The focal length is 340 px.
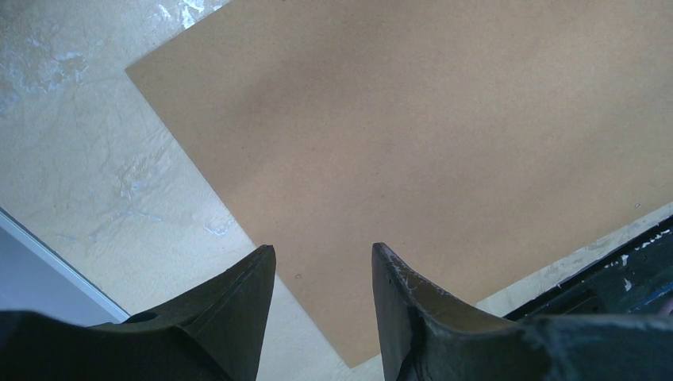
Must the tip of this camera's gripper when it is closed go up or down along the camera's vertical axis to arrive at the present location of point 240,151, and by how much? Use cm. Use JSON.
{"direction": "up", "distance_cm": 5.5}

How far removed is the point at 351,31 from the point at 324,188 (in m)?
0.111

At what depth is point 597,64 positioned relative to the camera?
24.9cm

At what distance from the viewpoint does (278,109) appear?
0.236 metres

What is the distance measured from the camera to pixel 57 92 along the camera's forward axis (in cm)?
21.9

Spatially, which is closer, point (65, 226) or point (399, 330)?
point (399, 330)

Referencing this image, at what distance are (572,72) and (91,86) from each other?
13.22 inches

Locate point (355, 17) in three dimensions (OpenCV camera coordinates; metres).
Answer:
(0.009, -0.115, 0.221)

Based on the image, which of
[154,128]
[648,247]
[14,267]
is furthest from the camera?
[648,247]

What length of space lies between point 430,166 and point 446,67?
72 mm

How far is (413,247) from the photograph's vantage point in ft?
0.935

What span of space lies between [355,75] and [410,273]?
0.164m

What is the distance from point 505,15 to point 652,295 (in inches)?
12.09

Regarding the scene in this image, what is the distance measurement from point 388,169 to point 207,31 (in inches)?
6.07

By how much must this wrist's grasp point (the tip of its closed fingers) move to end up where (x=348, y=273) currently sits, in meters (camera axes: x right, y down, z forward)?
(0.014, 0.042, 0.138)

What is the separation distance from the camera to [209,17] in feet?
0.699

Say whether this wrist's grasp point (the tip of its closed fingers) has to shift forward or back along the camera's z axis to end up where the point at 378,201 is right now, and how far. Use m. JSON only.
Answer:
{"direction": "forward", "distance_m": 0.119}

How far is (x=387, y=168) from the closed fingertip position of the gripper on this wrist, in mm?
127

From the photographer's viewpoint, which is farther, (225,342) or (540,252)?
(540,252)

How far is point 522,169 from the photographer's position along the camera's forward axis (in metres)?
0.272

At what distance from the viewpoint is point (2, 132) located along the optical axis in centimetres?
22.4

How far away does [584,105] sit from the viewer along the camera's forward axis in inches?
10.18

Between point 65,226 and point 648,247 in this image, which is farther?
point 648,247

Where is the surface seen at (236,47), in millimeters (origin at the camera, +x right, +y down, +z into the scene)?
(-68, -95, 220)

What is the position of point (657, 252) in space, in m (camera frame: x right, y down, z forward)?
(0.295, 0.055, 0.315)

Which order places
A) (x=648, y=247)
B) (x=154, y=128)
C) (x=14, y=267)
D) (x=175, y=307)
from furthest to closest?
1. (x=648, y=247)
2. (x=14, y=267)
3. (x=154, y=128)
4. (x=175, y=307)

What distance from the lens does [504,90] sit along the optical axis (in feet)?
0.816
